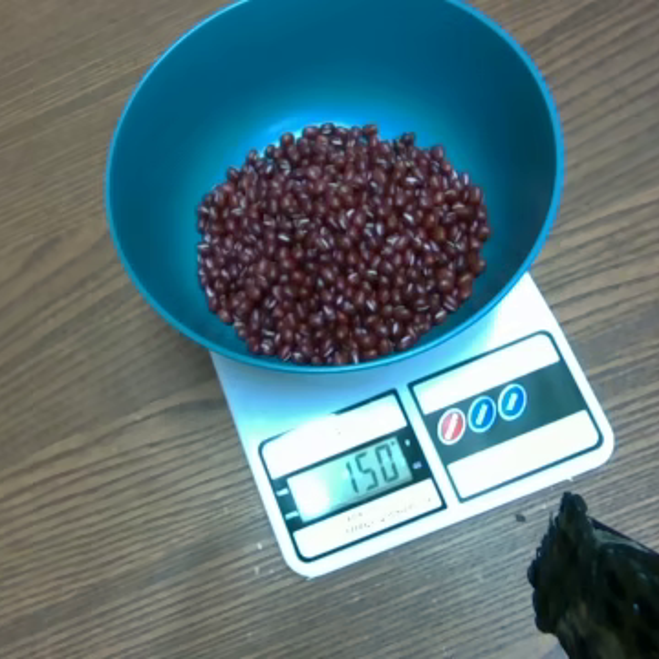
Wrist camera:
<question>Which gripper-frame move puts the fingers right at the blue bowl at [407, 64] in centimetres? Number only. Positive means right and down and forward.</question>
<answer>(6.1, -6.3, 21.8)</answer>
<question>Quick one: lateral offset from the jaws to the white scale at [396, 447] in centimetres? Number only. Count right as positive.</question>
<answer>5.7</answer>
<question>how far in front of the tool tip is the white scale, along the approach
In centimetres, please. Number only.</question>
<answer>14.4</answer>
